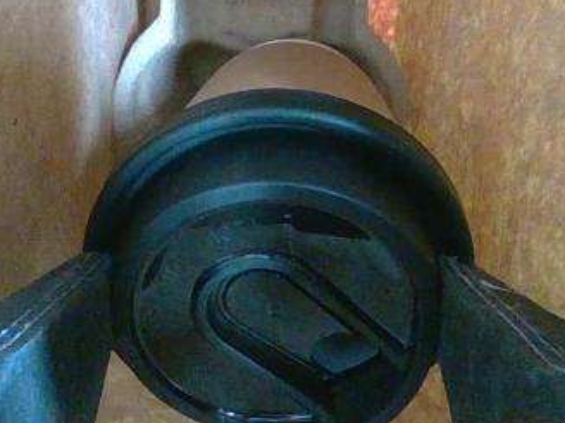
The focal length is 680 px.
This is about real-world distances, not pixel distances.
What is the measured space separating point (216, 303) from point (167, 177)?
0.98 inches

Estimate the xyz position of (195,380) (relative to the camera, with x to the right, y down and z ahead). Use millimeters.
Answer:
(-17, 33, 136)

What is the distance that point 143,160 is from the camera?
0.423 feet

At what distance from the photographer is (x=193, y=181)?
121 mm

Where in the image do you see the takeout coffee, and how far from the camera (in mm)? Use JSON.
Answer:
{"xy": [276, 238], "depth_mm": 124}

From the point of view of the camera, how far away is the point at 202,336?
0.427 feet

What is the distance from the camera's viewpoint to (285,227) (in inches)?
4.87

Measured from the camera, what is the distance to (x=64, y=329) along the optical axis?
0.09 meters

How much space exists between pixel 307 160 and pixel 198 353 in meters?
0.04

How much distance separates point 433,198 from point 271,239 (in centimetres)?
3.3

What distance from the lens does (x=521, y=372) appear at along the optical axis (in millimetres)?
74

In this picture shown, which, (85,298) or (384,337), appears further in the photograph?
(384,337)

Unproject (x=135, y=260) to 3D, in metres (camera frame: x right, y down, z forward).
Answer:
(-0.026, 0.009, 0.122)

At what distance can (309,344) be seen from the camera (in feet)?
0.45

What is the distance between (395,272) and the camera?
11.4 cm

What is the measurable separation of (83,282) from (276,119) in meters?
0.04
